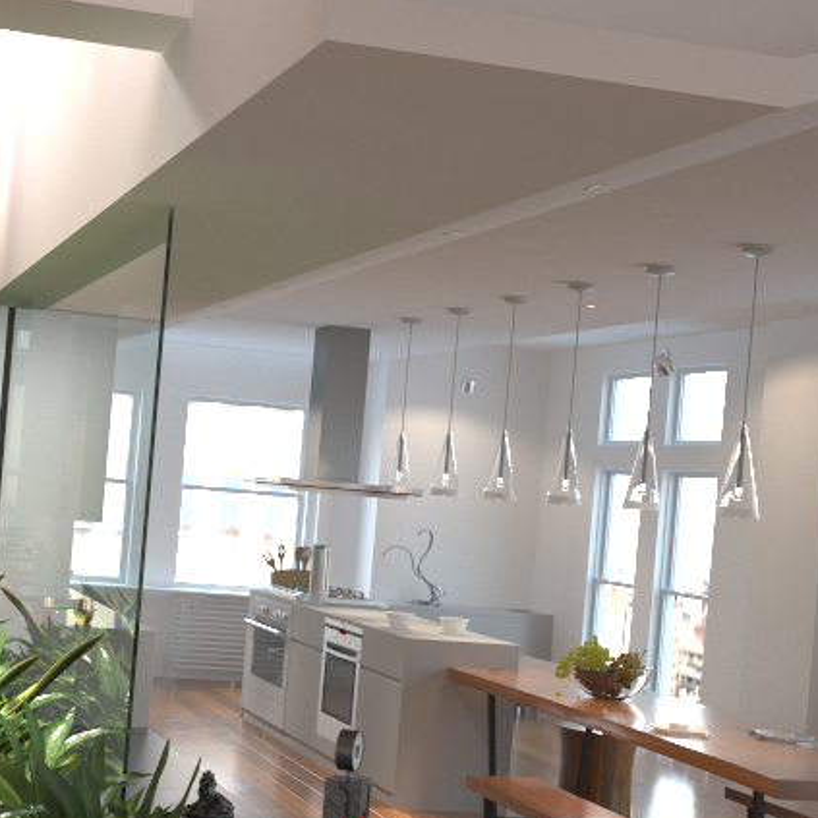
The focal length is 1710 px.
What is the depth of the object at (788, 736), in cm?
659.3
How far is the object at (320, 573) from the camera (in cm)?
1022.1
